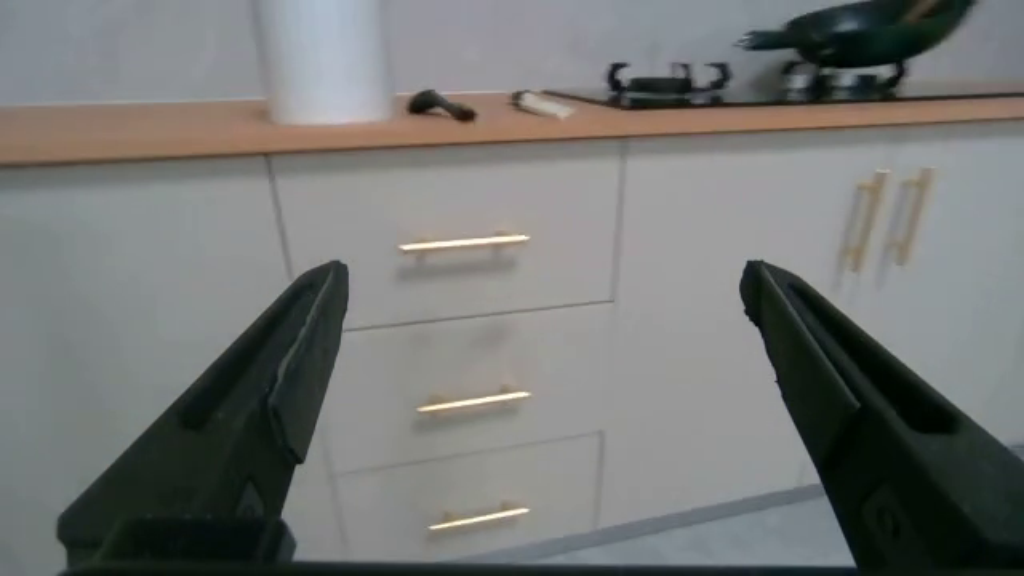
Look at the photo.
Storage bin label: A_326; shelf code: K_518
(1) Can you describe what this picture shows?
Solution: A gripper's two dark jaws frame a kitchen unit with white fronts and gold handles, with a wood-coloured counter on top holding a stove and a few other items.
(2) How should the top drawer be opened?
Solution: Grip its gold bar handle and pull it straight out, gently.
(3) For a two-finger grasp, how wide is the drawers near (x=512, y=202)? Reply in plain English.
Solution: Roughly 0.211 metres.
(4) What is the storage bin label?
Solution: A_326
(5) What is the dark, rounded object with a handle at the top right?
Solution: It is a pan, sitting on the stove.
